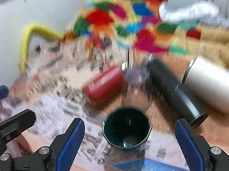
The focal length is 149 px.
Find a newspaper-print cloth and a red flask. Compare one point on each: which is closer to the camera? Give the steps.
Newspaper-print cloth: pixel (75, 98), depth ≈ 38.2 cm
Red flask: pixel (103, 88), depth ≈ 32.7 cm
Compare the depths: 32.7 < 38.2
Answer: red flask
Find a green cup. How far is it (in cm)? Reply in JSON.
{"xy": [126, 128], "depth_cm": 26.3}
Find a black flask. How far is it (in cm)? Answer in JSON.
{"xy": [172, 92], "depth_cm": 28.8}
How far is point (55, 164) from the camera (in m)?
0.063
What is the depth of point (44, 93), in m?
0.410
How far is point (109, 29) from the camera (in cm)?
75.7
